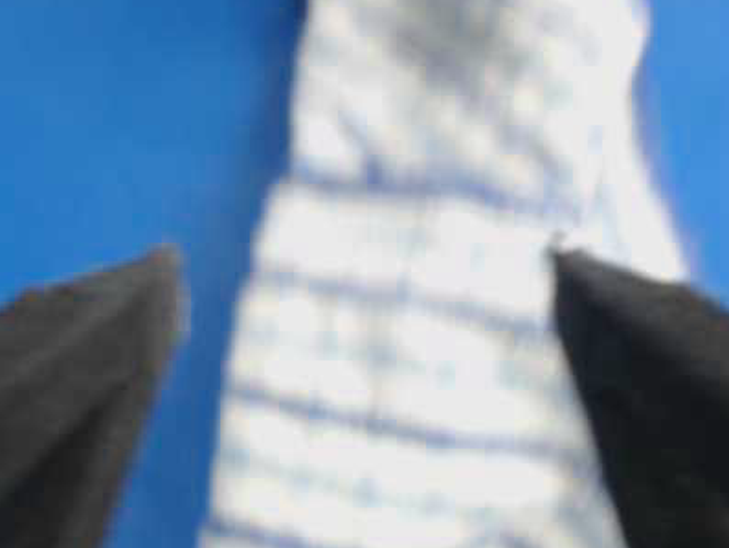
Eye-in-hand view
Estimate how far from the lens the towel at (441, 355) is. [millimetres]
238mm.
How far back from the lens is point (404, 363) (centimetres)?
23.6cm.
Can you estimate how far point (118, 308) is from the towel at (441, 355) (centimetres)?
11.2cm.
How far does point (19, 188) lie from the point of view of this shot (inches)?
11.9in.
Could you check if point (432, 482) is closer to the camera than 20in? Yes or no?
Yes.
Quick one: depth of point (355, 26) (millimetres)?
285mm.
